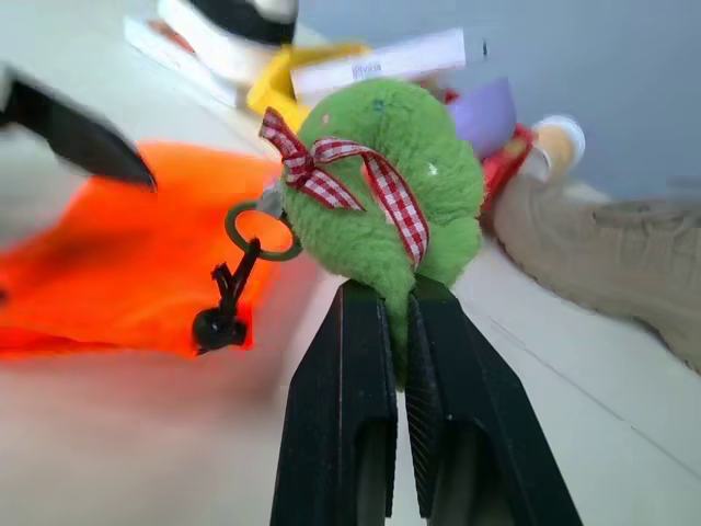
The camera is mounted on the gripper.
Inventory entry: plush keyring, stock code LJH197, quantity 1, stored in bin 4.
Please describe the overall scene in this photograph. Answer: Two black gripper jaws hold a fuzzy green item decorated with a red and white checked ribbon, with a dark green ring attached to it. A bright orange item lies on a pale surface to the left. Various objects, including yellow, purple and red ones, are gathered in the background, with a taupe, shoe-like item at the right.
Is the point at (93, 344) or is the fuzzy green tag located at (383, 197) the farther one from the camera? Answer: the point at (93, 344)
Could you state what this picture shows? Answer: The picture shows a black gripper grasping a plush green object with a checked ribbon above a pale surface with assorted items on it.
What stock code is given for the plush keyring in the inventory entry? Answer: LJH197
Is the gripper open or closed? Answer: The gripper is closed on a fuzzy green item.
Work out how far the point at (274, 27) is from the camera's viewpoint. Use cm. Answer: 42.6 cm
